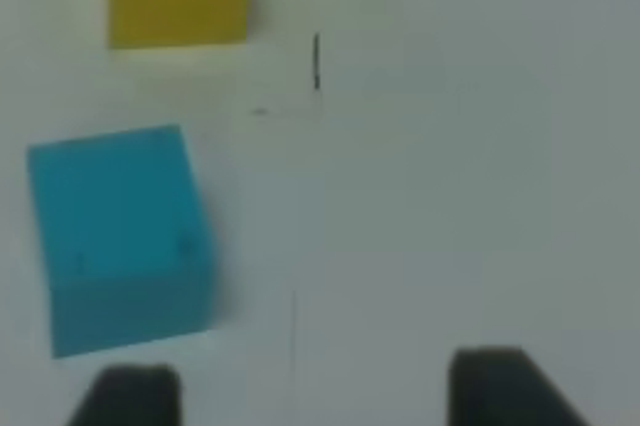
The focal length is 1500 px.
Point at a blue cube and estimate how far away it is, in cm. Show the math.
Location: (119, 237)
Opposite edges: (110, 133), (140, 342)
Apparent size = sqrt((140 - 110)^2 + (342 - 133)^2) = 211 px
Real size ≈ 5.3 cm
Depth = focal length * real size / apparent size = 1500 * 5.3 / 211 = 37.7 cm
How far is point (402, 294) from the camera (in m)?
0.402
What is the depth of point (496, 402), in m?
0.105
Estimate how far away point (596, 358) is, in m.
0.395
